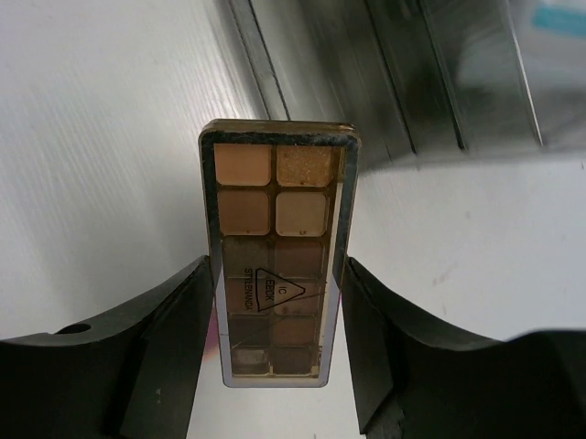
Find the distance between the slim beige-pan palette at 275,192 and the camera.
Options: 0.057 m | 0.258 m | 0.121 m | 0.027 m
0.121 m
Estimate the distance that separates the point at 122,22 and the point at 483,102.
Options: 0.248 m | 1.109 m | 0.524 m | 2.346 m
0.248 m
Which would the camera see as farther away: the point at 87,188 or the point at 483,102?
Options: the point at 483,102 | the point at 87,188
the point at 87,188
Which one is closer to the lens, the point at 313,382 or the point at 2,276, in this image?
Options: the point at 2,276 | the point at 313,382
the point at 313,382
Checking: how far is the point at 122,22 from my camera right now?
Options: 0.117 m | 0.255 m
0.255 m
please estimate depth for the point at 250,246
Options: 0.132 m | 0.270 m
0.132 m
How far off is the point at 105,132 from whoever took this picture?
Options: 0.737 m | 0.437 m | 0.259 m | 1.243 m
0.259 m
How far off is the slim beige-pan palette at 275,192 from the point at 313,382?
Options: 0.054 m | 0.099 m
0.099 m
